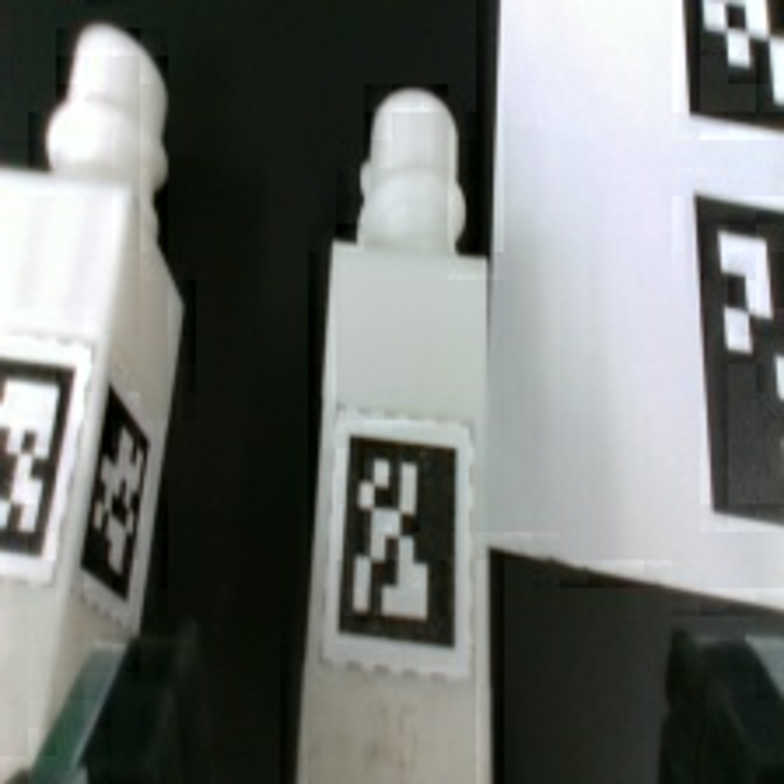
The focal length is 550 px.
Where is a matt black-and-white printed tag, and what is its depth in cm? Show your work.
Pixel: (397, 568)
Edges: (331, 542), (468, 545)
Size in the image = √((468 - 331)² + (545 - 542)²) = 137 px
Physical size ≈ 2.4 cm
Distance = focal length × physical size / size in the image = 550 × 2.4 / 137 = 9.6 cm
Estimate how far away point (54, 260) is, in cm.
10.7
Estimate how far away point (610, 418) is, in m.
0.13
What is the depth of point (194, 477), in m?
0.13
